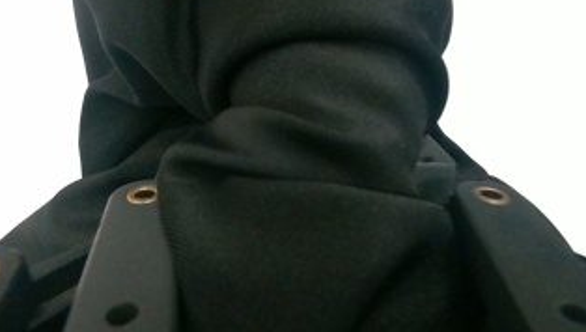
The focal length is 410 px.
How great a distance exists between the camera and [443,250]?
0.224 feet

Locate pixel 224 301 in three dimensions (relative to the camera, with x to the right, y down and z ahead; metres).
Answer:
(-0.010, 0.019, 0.057)

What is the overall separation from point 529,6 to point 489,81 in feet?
0.26

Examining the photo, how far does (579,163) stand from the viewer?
0.793 feet

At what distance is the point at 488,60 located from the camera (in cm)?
26.2

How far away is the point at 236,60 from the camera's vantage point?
0.246 feet

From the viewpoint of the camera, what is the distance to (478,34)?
0.27 m

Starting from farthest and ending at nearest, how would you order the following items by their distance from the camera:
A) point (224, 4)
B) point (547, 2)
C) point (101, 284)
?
point (547, 2)
point (224, 4)
point (101, 284)

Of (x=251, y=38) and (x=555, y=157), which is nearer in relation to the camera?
(x=251, y=38)

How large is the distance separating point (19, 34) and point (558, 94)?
321mm

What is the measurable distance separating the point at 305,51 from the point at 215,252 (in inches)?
1.49

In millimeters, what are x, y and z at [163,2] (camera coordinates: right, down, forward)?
(-26, -33, 81)

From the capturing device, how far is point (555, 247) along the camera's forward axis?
6.5 centimetres

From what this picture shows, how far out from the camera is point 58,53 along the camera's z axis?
21.8 centimetres

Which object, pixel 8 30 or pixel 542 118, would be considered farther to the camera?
pixel 542 118

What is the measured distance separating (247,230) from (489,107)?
0.746 feet

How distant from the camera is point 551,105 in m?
0.26

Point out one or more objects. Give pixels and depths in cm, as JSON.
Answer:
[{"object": "cloth", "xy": [321, 69], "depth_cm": 7.0}]
